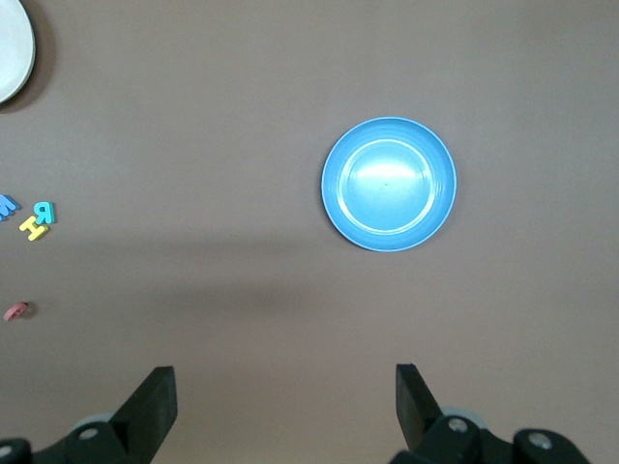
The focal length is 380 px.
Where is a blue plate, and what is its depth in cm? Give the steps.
Position in the image: (390, 171)
Edge pixels: (322, 184), (456, 184)
Span in pixels = 456 - 322 = 134 px
True span: about 19.6 cm
Depth = focal length * true span / span in pixels = 380 * 19.6 / 134 = 55.6 cm
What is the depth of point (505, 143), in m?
0.56
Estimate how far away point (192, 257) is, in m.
0.59
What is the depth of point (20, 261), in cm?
59.8
